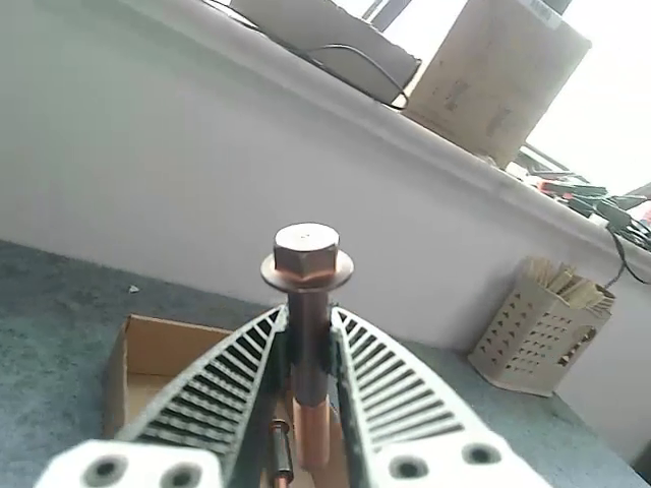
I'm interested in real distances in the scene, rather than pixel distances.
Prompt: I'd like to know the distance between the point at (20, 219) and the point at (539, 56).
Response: about 0.576 m

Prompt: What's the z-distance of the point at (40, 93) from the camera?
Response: about 0.383 m

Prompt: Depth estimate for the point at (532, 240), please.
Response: about 0.644 m

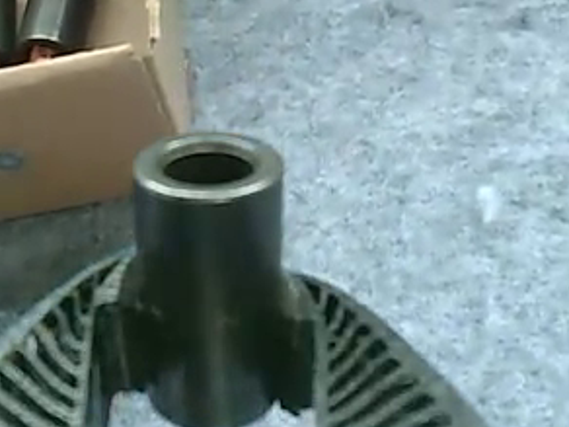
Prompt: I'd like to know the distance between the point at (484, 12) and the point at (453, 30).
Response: about 0.010 m

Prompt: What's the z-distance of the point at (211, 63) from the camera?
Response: about 0.238 m

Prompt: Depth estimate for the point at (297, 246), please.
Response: about 0.207 m

